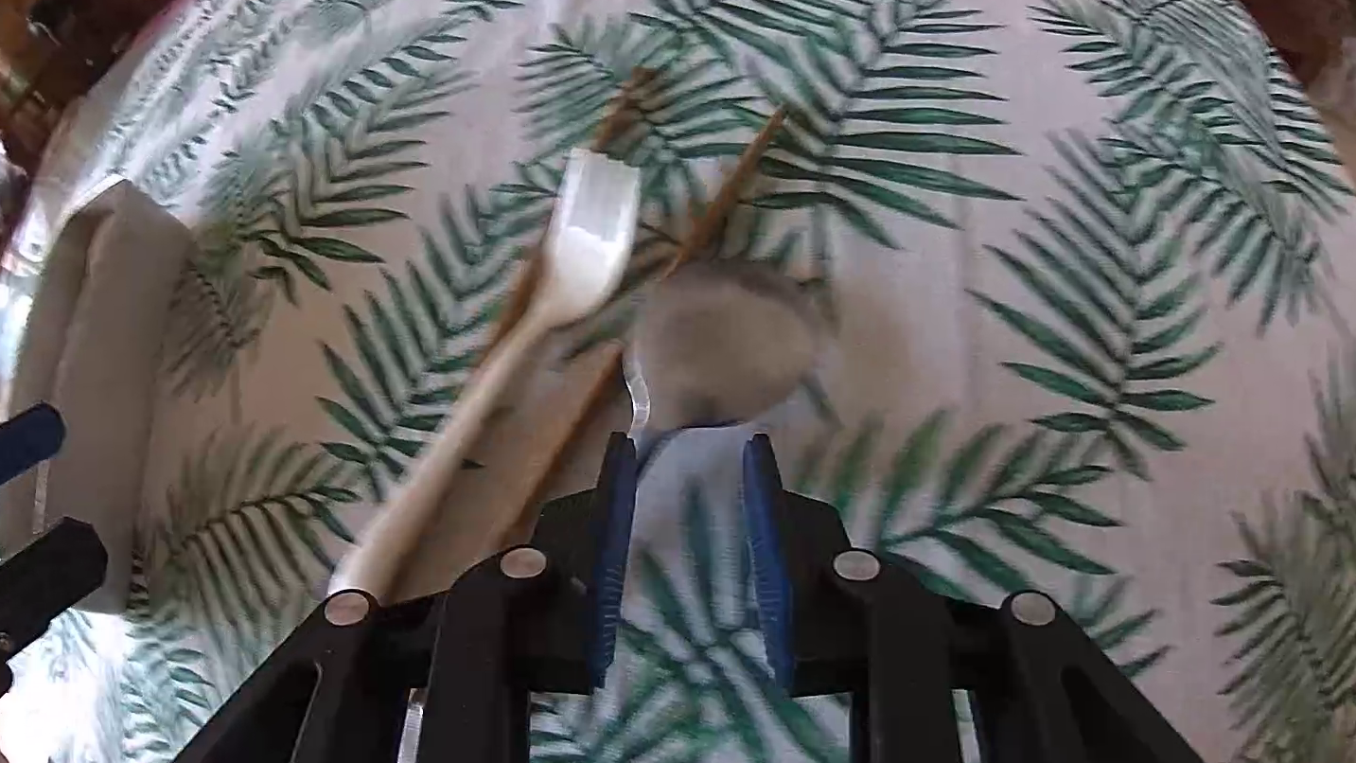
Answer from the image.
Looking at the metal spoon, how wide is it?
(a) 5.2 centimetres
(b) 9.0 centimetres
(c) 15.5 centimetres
a
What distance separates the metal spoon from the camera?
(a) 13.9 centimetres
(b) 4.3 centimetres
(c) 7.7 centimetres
a
